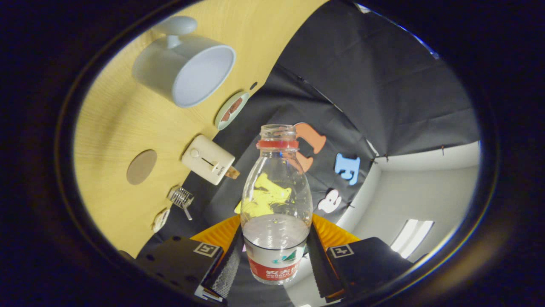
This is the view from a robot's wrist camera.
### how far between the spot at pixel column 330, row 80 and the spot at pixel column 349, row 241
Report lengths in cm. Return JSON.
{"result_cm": 97.4}

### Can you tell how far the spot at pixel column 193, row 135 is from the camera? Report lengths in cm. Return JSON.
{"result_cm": 37.4}

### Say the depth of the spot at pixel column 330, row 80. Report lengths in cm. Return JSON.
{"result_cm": 72.6}

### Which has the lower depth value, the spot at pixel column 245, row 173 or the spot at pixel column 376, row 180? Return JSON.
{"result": "spot at pixel column 245, row 173"}

